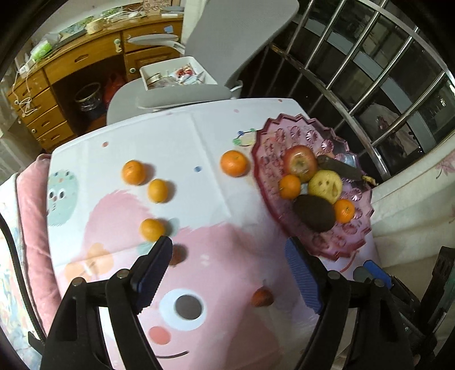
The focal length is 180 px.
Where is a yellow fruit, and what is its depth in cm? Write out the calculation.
Location: (158, 191)
Edge pixels: (157, 178), (157, 202)
Apparent span = 202 − 178 = 24 px
True span ≈ 3.5 cm
Distance = focal length × true span ÷ apparent span = 180 × 3.5 ÷ 24 = 26.2 cm
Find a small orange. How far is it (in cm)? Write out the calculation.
Location: (233, 162)
Edge pixels: (221, 157), (247, 170)
Apparent span = √((247 − 221)² + (170 − 157)²) = 29 px
True span ≈ 4.7 cm
Distance = focal length × true span ÷ apparent span = 180 × 4.7 ÷ 29 = 29.2 cm
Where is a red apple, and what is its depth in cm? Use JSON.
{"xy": [301, 162], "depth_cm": 27.5}
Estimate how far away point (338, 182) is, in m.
0.272
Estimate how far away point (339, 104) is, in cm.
41.0
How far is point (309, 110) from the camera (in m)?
0.539
